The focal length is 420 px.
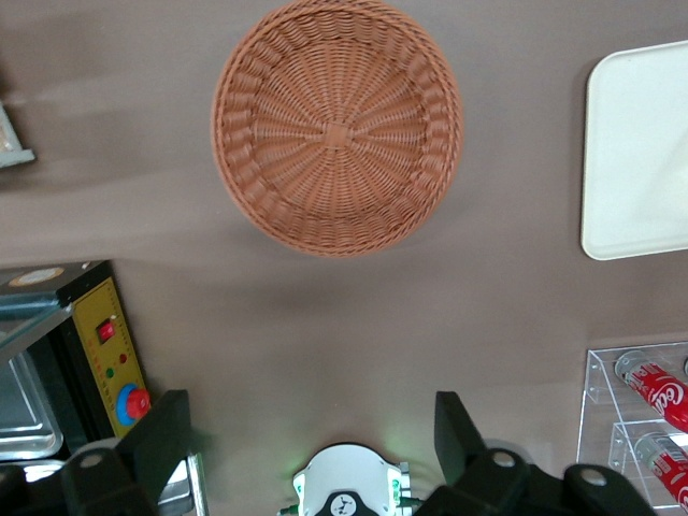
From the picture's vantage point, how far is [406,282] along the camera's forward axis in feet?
1.982

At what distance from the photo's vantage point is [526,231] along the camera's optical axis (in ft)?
1.892

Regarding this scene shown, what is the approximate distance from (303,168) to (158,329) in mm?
337

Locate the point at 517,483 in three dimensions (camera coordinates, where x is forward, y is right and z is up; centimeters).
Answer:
(9.6, 3.9, -5.1)

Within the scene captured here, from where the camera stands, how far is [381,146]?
0.526 metres

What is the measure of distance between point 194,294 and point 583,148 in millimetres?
572

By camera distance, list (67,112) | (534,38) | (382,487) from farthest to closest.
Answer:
(382,487) → (67,112) → (534,38)

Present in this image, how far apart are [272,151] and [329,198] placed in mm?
95

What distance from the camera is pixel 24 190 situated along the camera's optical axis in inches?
22.26

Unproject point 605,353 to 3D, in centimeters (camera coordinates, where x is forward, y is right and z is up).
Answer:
(63.7, 39.8, -13.8)

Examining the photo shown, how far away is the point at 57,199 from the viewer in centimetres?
56.8

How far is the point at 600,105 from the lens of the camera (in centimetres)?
51.9

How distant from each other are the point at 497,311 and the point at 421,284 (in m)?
0.122

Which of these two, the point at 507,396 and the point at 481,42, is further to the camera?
the point at 507,396

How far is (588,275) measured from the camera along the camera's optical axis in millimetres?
597

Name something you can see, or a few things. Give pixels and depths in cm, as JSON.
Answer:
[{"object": "basket", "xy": [339, 126], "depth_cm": 51.9}, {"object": "tray", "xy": [644, 151], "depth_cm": 53.7}]

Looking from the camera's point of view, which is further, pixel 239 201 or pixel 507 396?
pixel 507 396

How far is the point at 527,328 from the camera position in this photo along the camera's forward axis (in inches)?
24.71
